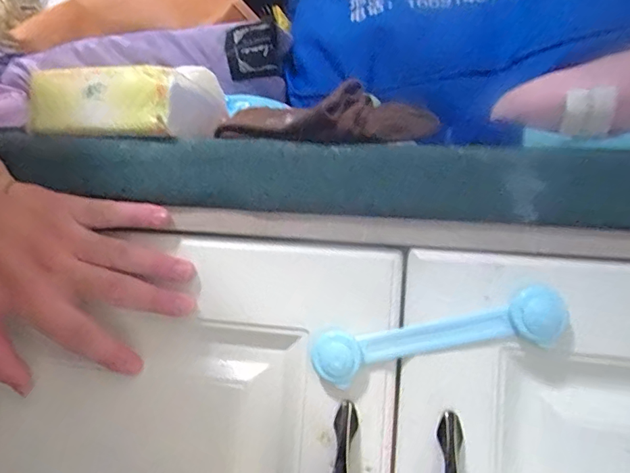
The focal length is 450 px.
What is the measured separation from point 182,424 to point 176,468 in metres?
0.031

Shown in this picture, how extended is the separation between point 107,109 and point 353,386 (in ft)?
0.869

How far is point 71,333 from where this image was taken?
307 millimetres

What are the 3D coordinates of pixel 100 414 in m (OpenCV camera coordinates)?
(-0.157, 0.130, 0.329)

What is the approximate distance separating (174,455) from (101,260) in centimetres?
14.7

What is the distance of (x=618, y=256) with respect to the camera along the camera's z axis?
284mm

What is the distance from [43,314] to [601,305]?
36.2 cm

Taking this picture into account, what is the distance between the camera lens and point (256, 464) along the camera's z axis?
30.9 cm

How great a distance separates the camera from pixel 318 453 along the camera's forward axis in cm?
30.0

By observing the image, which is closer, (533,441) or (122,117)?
(533,441)

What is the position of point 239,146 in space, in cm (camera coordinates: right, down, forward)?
(-5.4, -6.5, 32.3)

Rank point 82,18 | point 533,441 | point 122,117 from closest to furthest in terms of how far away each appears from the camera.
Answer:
1. point 533,441
2. point 122,117
3. point 82,18

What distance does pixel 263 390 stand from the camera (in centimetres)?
31.2

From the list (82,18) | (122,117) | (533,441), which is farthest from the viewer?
(82,18)

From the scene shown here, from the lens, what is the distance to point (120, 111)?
330 millimetres

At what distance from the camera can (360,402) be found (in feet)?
0.976

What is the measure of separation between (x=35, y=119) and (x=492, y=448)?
402 millimetres

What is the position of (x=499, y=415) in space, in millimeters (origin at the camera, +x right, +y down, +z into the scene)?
(119, 116, 290)

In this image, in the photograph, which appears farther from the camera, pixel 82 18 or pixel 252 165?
pixel 82 18

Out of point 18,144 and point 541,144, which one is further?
point 18,144

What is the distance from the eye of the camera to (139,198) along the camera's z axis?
1.073 ft

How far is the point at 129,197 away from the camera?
12.90 inches

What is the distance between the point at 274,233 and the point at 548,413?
21.2cm
